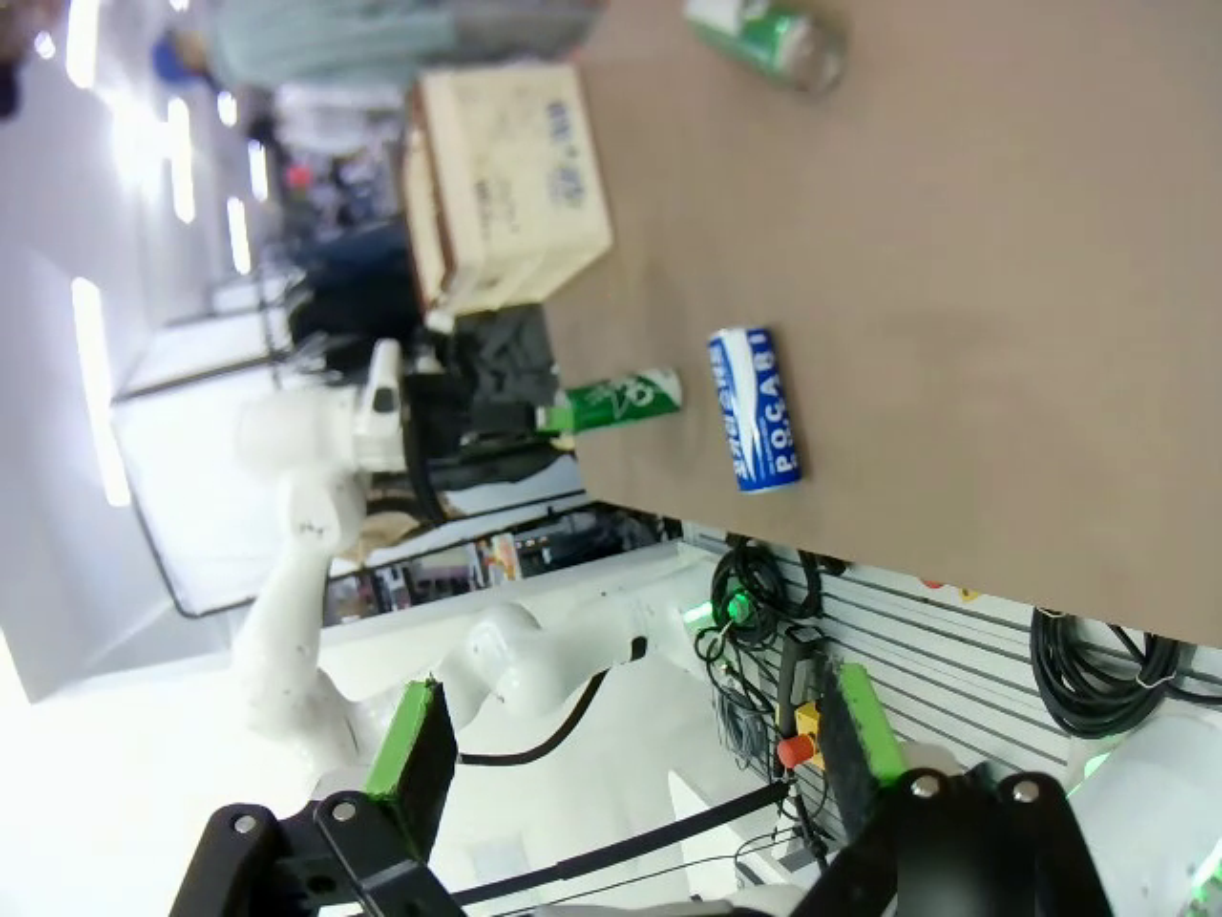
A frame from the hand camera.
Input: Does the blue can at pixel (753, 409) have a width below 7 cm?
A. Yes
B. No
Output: A
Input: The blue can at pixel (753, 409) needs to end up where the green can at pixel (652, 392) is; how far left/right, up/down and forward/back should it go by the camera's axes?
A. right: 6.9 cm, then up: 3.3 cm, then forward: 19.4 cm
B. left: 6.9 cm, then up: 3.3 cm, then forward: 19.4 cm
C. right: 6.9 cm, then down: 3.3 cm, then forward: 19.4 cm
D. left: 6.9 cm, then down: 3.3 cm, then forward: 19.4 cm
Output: B
